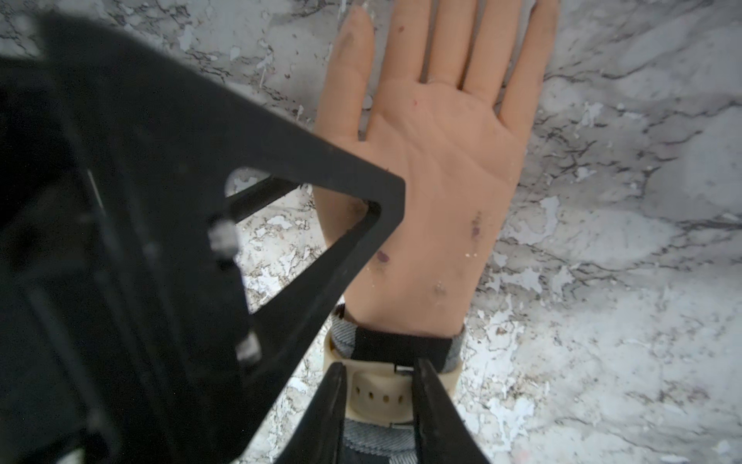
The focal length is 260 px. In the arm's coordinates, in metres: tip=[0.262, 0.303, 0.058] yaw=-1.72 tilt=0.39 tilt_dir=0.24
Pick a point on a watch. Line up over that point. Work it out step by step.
Watch: pixel (377, 395)
Spot straight below the gripper: (388, 316)
Error right in the image: about 0.001 m
Error up in the image: about -0.003 m
Image right, in the arm's axes = (cos(yaw), sin(yaw)) = (cos(-1.72), sin(-1.72)) = (-0.149, -0.989)
Image up, in the arm's axes = (-sin(yaw), cos(yaw)) = (0.989, -0.149)
Move = error right * image right + error up * image up = 0.001 * (-0.149, -0.989) + (-0.003) * (0.989, -0.149) = (-0.003, -0.001) m
New position = tip + move = (0.262, 0.303) + (-0.003, -0.001) = (0.259, 0.302) m
Length of the move = sqrt((-0.003)^2 + (-0.001)^2) = 0.003 m
Lined up already (within 0.02 m)? 0.003 < 0.02, so yes
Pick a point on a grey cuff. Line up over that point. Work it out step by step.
Grey cuff: pixel (379, 437)
Spot straight below the gripper: (388, 316)
Error right in the image: about 0.003 m
Error up in the image: about -0.019 m
Image right, in the arm's axes = (cos(yaw), sin(yaw)) = (cos(-1.72), sin(-1.72)) = (-0.149, -0.989)
Image up, in the arm's axes = (-sin(yaw), cos(yaw)) = (0.989, -0.149)
Move = error right * image right + error up * image up = 0.003 * (-0.149, -0.989) + (-0.019) * (0.989, -0.149) = (-0.019, 0.000) m
New position = tip + move = (0.262, 0.303) + (-0.019, 0.000) = (0.243, 0.303) m
Length of the move = sqrt((-0.019)^2 + 0.000^2) = 0.019 m
Lined up already (within 0.02 m)? 0.019 < 0.02, so yes
